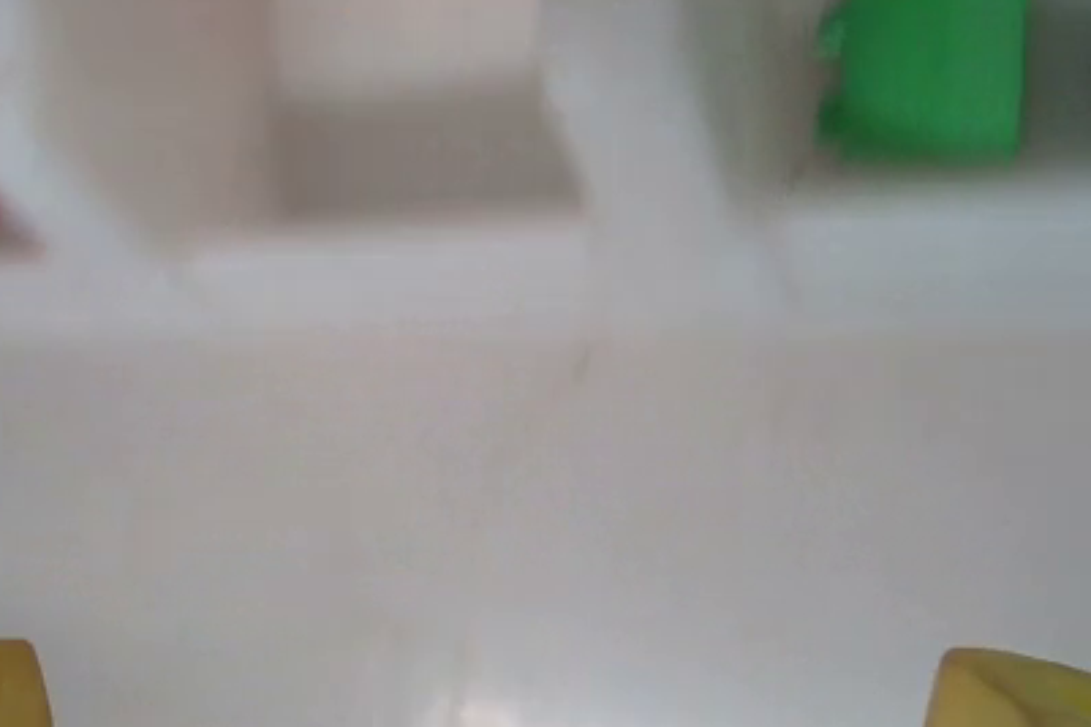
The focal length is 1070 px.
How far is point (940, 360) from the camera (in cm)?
20.5
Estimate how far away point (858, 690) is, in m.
0.218
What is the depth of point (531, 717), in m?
0.251
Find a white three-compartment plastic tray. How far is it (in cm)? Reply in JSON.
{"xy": [267, 102], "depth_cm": 25.2}
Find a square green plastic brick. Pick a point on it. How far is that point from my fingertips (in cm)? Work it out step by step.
Where the fingertips would meet: at (491, 695), depth ≈ 9.4 cm
Square green plastic brick: at (926, 42), depth ≈ 17.3 cm
Forward = object depth − fingertip depth = 17.3 − 9.4 = 7.9 cm
Right of the fingertips ≈ 7.2 cm
Down from the fingertips ≈ -7.8 cm
Distance = √(forward² + right² + down²) = √(7.9² + 7.2² + (-7.8)²) = 13.2 cm
